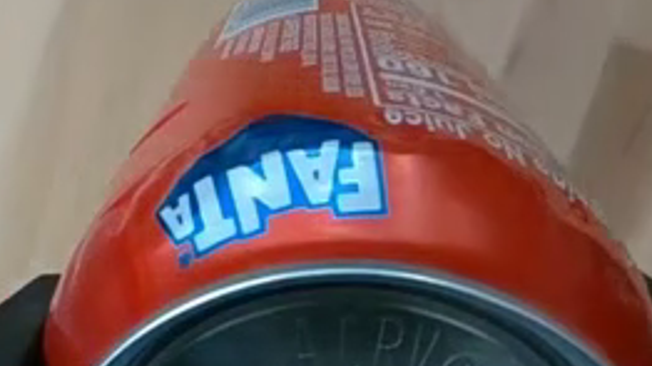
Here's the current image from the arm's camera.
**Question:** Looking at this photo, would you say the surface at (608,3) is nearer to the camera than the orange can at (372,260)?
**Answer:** No

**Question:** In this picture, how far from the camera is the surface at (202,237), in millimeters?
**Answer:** ~66mm

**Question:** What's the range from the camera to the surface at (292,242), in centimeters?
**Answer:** ~6.3cm

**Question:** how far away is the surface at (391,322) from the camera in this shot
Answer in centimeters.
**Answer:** ~6.5cm

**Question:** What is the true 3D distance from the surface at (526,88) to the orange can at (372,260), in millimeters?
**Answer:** ~359mm

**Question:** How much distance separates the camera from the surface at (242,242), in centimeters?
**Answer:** ~6.4cm

